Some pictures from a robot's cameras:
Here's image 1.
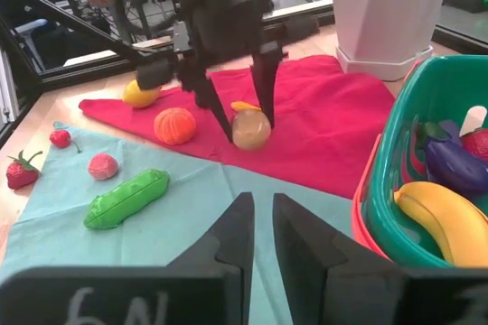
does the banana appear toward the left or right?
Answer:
right
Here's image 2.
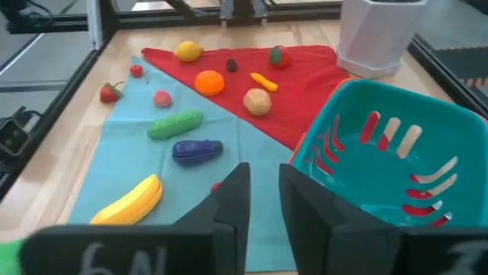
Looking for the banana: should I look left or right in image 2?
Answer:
left
